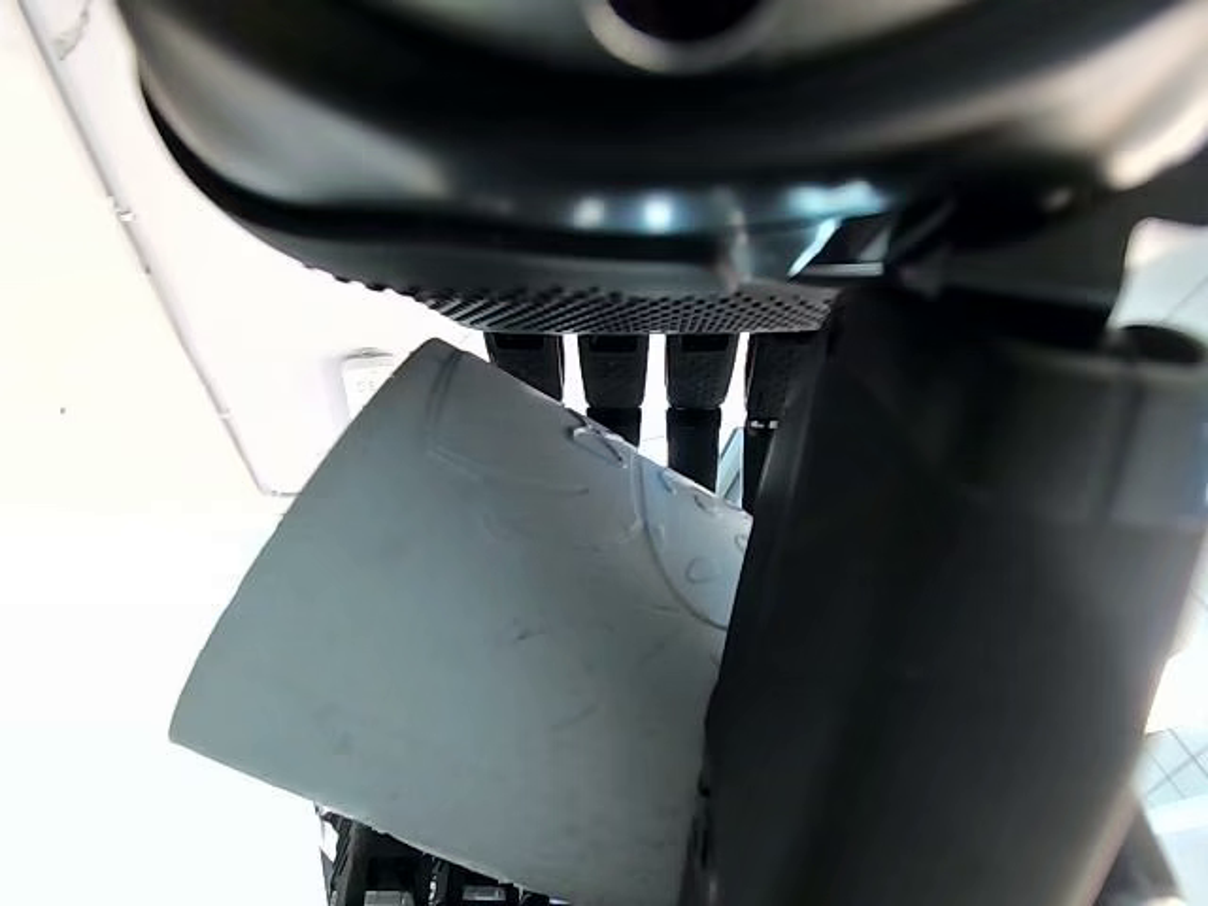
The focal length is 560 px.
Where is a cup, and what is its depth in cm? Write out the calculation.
Position in the image: (470, 623)
Endpoints: (277, 529), (703, 714)
Size in pixels = sqrt((703 - 277)^2 + (714 - 529)^2) = 464 px
Real size: about 5.7 cm
Distance = focal length * real size / size in pixels = 560 * 5.7 / 464 = 6.9 cm
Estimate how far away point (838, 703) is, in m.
0.050
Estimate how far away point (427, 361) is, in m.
0.081
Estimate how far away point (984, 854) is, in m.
0.042
